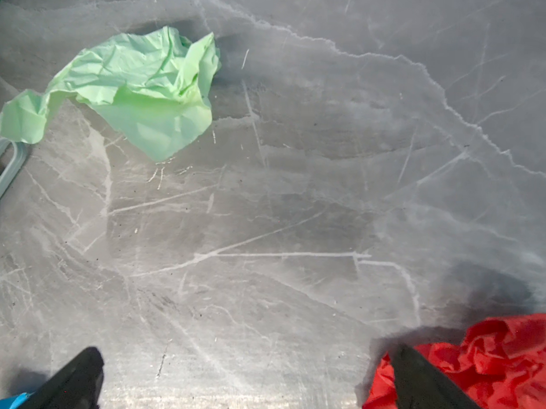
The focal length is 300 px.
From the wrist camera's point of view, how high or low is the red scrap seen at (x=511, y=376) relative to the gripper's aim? Down: 4.0cm
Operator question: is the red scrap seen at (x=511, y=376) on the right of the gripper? Yes
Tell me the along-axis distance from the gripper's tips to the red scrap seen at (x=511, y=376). 2.0cm
